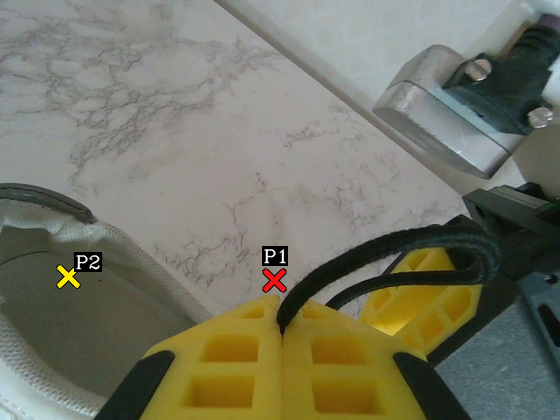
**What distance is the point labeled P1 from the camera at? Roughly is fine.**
23 cm.

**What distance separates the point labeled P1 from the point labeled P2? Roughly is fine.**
12 cm.

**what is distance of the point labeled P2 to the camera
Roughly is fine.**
16 cm.

